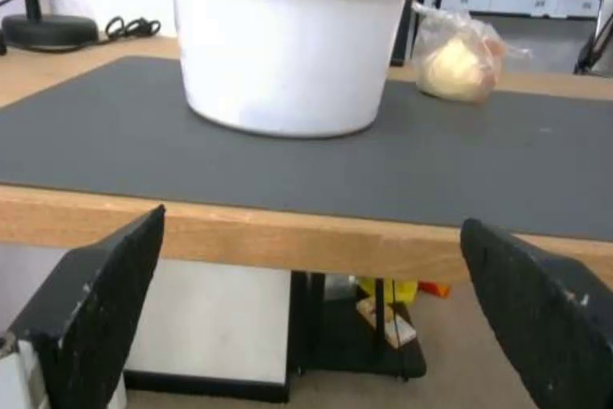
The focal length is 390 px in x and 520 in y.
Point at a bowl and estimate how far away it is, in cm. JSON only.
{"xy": [286, 55], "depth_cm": 29.3}
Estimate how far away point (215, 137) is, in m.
0.323
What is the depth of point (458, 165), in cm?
31.2
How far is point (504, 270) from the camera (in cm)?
10.0
